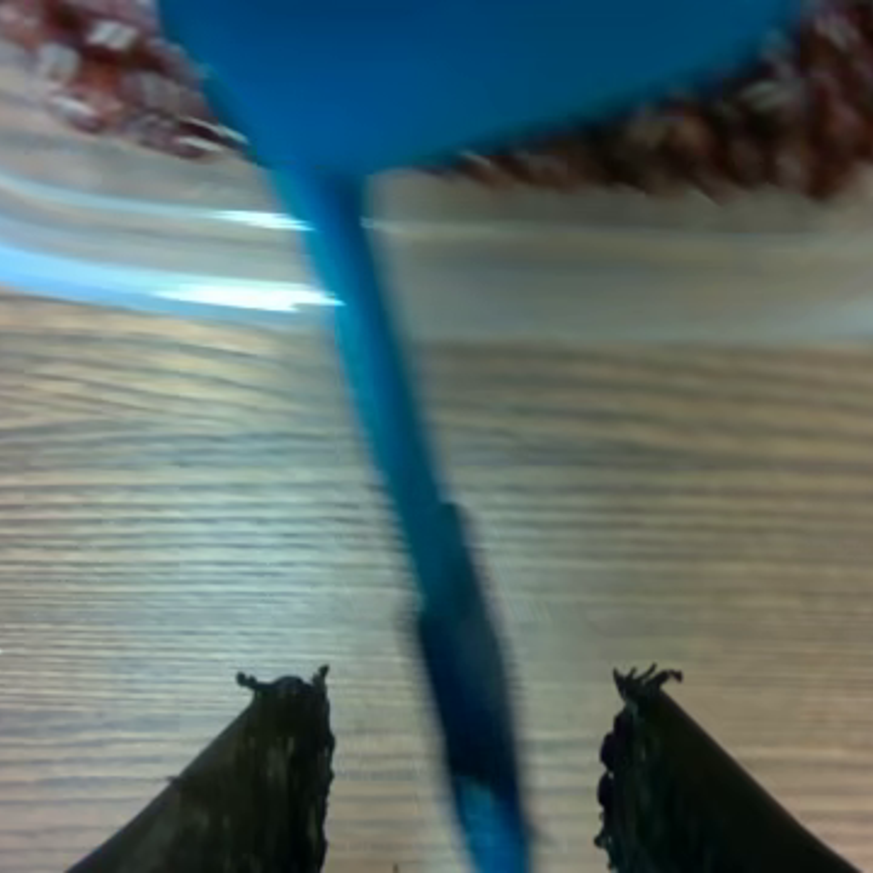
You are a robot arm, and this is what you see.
Does the left side of the frame lie nearer to the bowl seen at (71, 214) than the right side does? Yes.
If the image centre were the origin and the x-axis pointed right, would the bowl seen at (71, 214)'s x value be negative or positive? Negative.
